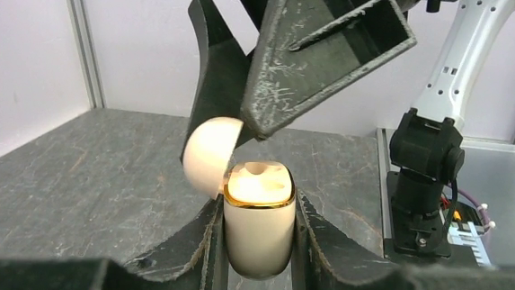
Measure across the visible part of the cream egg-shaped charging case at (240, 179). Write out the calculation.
True size ≈ 5.6 cm
Opposite edges: (210, 120), (285, 267)
Apparent size = √((285 − 210)² + (267 − 120)²) = 165 px
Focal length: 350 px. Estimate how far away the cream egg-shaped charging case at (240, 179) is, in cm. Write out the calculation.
Depth = focal length × true size / apparent size = 350 × 5.6 / 165 = 11.9 cm
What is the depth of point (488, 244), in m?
0.47
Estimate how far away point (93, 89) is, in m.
0.92
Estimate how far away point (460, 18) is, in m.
0.45
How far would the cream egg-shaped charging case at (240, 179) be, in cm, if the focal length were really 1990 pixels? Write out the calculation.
Depth = focal length × true size / apparent size = 1990 × 5.6 / 165 = 67.5 cm
